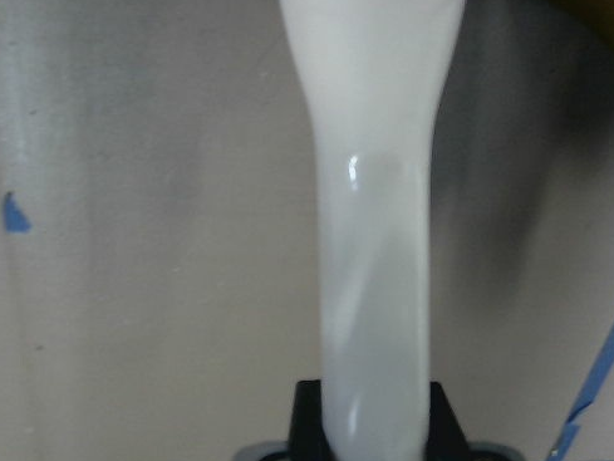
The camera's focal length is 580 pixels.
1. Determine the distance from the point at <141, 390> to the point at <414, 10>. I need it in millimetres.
184 millimetres.
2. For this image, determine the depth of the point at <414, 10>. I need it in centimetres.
11.6 centimetres.
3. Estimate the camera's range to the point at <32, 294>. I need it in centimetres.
20.7 centimetres.
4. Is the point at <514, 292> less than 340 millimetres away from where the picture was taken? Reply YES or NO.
YES.
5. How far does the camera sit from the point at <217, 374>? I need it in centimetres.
23.7 centimetres.
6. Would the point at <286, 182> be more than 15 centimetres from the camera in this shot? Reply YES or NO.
YES.
